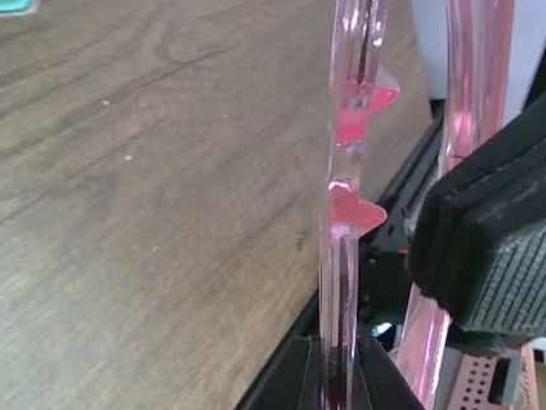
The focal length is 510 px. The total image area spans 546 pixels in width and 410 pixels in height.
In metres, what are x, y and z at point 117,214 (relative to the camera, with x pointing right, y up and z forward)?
(-0.073, -0.004, 0.249)

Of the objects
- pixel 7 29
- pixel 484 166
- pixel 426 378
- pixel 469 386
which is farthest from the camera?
pixel 469 386

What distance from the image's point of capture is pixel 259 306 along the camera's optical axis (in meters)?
0.339

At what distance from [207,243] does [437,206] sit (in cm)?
24.6

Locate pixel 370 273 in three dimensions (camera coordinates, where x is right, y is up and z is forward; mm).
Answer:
(83, -58, 427)

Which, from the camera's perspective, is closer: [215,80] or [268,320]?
[215,80]

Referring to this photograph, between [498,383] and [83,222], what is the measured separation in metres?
0.593

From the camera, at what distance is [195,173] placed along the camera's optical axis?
0.946 ft

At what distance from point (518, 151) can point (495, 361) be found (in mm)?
695

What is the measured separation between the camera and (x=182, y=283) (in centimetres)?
28.5

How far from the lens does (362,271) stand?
0.432 metres

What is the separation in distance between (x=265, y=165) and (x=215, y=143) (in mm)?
49

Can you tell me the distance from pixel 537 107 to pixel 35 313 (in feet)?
0.696

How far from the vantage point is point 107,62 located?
0.241 metres

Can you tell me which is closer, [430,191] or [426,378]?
[430,191]

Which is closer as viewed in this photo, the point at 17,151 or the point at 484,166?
the point at 484,166

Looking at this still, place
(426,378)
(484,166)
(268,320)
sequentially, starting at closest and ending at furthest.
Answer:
(484,166) → (426,378) → (268,320)

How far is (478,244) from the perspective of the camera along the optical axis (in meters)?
0.054

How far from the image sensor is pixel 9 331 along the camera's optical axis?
0.697ft

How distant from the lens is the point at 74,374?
235 mm

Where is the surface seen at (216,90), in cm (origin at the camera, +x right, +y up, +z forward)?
(-3.3, 6.7, 30.0)

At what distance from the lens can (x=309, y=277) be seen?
0.387 metres

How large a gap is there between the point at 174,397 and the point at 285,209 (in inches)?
5.52
